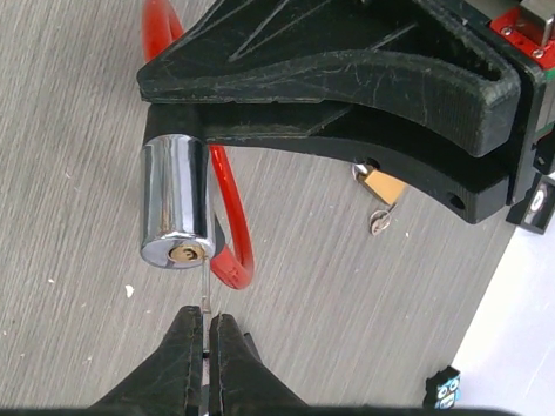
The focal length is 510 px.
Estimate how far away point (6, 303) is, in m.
0.359
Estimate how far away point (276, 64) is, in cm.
15.4
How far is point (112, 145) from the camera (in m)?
0.359
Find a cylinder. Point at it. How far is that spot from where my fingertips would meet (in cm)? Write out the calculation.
Where the fingertips would meet: at (207, 315), depth ≈ 14.9 cm
Cylinder: at (178, 217), depth ≈ 16.0 cm
Ahead = object depth − fingertip depth = 16.0 − 14.9 = 1.1 cm
Right of the fingertips ≈ -0.9 cm
Down from the fingertips ≈ -2.9 cm
Straight-line distance = √(ahead² + right² + down²) = √(1.1² + (-0.9)² + (-2.9)²) = 3.2 cm
